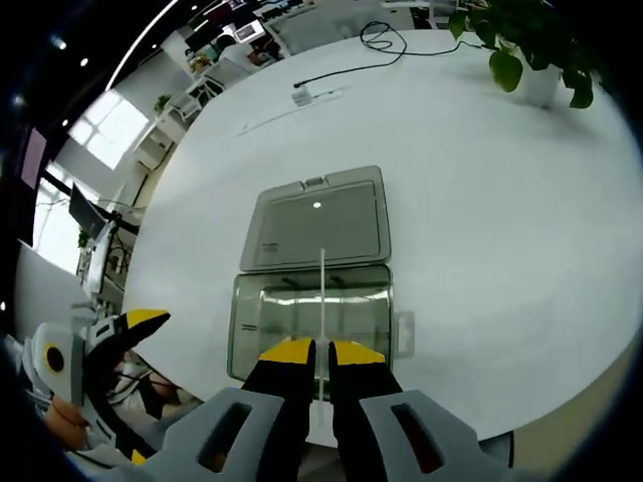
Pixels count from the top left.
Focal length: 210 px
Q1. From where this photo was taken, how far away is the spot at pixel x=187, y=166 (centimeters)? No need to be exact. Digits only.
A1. 54

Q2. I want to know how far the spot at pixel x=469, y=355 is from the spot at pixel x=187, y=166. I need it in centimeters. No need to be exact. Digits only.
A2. 78

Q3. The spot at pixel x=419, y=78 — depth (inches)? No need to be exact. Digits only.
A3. 12

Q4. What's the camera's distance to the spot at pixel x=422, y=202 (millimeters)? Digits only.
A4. 221

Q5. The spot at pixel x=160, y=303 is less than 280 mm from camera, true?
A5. No

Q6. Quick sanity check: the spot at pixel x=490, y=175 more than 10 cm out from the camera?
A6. Yes

